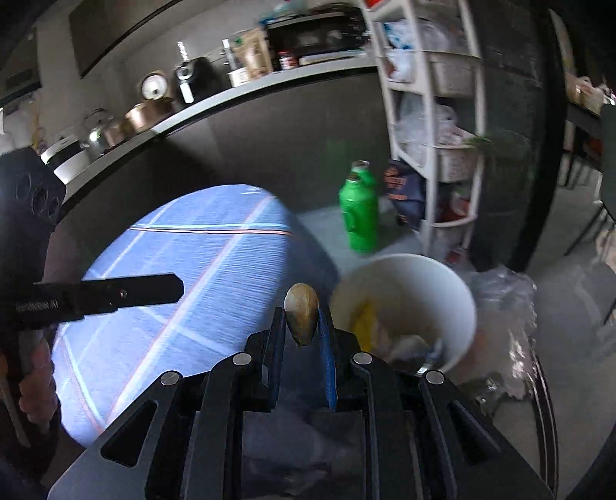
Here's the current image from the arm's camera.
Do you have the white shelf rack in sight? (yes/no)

Yes

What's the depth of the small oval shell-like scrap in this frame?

12.2 cm

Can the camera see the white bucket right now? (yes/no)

Yes

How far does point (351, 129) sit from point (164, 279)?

111.1 cm

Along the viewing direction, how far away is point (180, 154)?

104.7 cm

